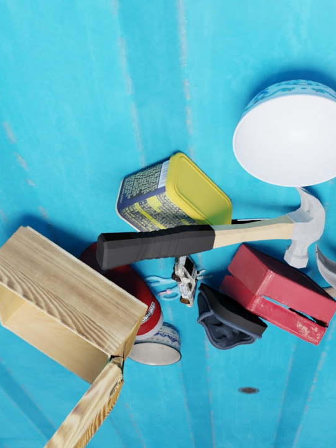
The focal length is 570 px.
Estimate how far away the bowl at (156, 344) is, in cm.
118.2
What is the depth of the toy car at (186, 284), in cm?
97.7
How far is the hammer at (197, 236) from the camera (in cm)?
75.8
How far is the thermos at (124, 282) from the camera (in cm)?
99.4
